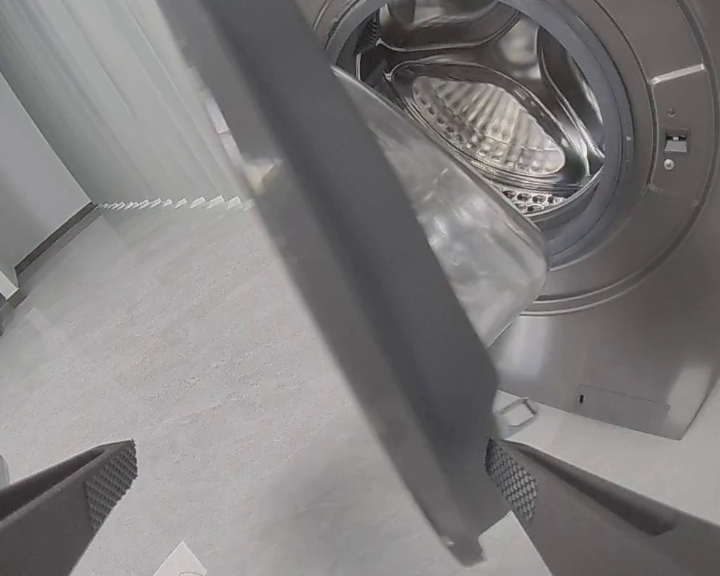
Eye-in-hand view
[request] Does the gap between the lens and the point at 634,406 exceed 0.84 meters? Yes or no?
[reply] no
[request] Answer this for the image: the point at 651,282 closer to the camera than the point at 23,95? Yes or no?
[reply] yes
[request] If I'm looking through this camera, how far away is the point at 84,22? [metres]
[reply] 1.22
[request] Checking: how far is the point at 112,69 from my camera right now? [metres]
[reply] 1.39
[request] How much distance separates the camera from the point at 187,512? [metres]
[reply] 0.66
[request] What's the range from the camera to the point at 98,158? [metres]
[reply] 2.27
